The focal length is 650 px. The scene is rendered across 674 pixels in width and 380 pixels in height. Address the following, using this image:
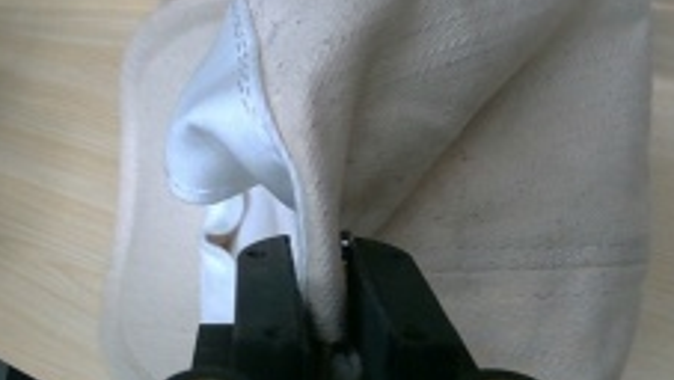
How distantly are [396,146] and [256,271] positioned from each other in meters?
0.04

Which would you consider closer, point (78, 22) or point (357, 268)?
point (357, 268)

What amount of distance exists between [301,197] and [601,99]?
9.1 centimetres

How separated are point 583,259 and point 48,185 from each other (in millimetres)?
284

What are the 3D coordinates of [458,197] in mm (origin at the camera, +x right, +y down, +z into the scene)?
(28, 2, 155)

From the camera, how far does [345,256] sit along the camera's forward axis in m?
0.11

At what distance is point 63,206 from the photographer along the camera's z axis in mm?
341

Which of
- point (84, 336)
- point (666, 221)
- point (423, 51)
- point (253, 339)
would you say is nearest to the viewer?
point (253, 339)

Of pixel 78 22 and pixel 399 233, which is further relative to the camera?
pixel 78 22

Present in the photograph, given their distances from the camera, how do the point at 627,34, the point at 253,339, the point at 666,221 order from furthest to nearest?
the point at 666,221, the point at 627,34, the point at 253,339

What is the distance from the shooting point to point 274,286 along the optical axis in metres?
0.09

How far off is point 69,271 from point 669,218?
28.1cm

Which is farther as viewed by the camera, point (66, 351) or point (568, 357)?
point (66, 351)

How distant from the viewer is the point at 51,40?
1.137 ft

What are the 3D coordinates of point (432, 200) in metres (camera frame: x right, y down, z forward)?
(0.021, 0.003, 0.153)

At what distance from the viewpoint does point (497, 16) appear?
115mm

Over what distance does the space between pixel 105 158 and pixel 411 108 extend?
0.25m

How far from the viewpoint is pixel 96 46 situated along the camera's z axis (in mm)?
335

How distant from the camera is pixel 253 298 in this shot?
3.50 inches

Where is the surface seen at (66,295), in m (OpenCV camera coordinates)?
(-0.149, 0.057, 0.337)

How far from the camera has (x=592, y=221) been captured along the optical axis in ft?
0.55

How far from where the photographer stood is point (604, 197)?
165mm

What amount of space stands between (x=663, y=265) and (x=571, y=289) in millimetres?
91
